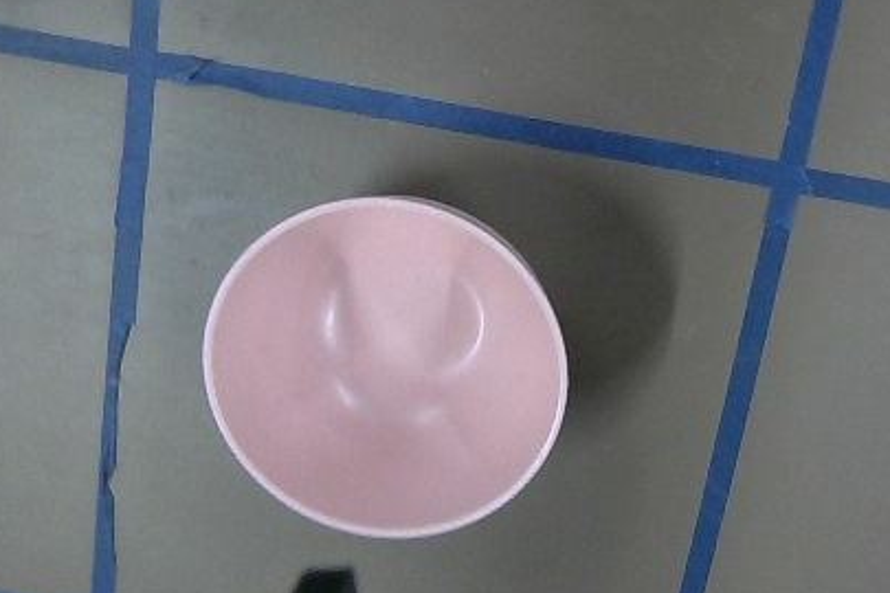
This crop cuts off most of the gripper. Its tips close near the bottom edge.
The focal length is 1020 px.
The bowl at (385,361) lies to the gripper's left.
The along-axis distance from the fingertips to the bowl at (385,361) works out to 0.224 m.
